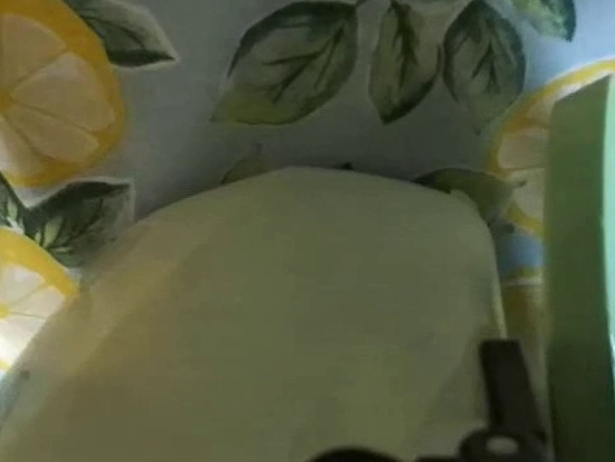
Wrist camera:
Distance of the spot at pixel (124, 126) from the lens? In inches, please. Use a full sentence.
Relative to the camera, the spot at pixel (124, 126) sits at a depth of 12.6 in.
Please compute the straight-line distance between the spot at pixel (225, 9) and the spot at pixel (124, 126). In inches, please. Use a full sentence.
The straight-line distance between the spot at pixel (225, 9) and the spot at pixel (124, 126) is 2.2 in.
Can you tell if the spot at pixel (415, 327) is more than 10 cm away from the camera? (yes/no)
Yes
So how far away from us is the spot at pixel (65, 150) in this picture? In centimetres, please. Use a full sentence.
The camera sees the spot at pixel (65, 150) at a depth of 32.9 cm.
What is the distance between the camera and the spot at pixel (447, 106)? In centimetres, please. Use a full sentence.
In this image, the depth of the spot at pixel (447, 106) is roughly 29.8 cm.
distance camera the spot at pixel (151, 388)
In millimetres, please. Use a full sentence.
The depth of the spot at pixel (151, 388) is 181 mm.
